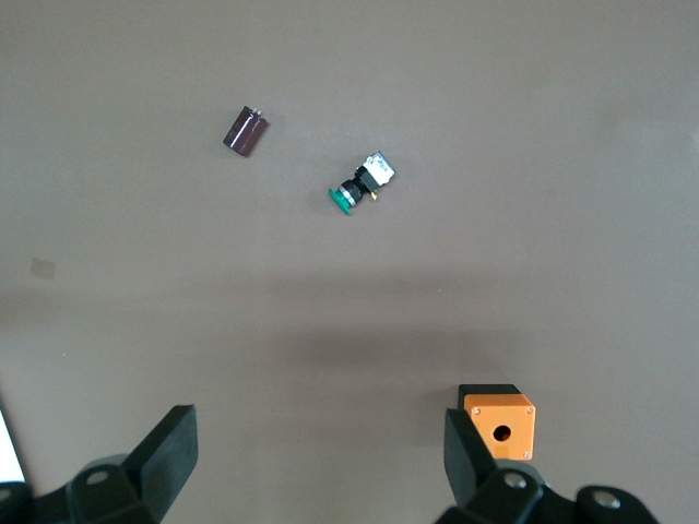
What's the approach distance from the fingertips to the dark cylindrical capacitor @ column 248, row 126?
Answer: 35 cm
What's the lateral misalignment of the bolt @ column 603, row 497 relative to the jaws?
Answer: right by 7 cm
What lateral correction lines the TCP up with the dark cylindrical capacitor @ column 248, row 126?
Answer: left by 11 cm
According to the camera on the gripper, do we move up or down to point at the dark cylindrical capacitor @ column 248, row 126?
Answer: up
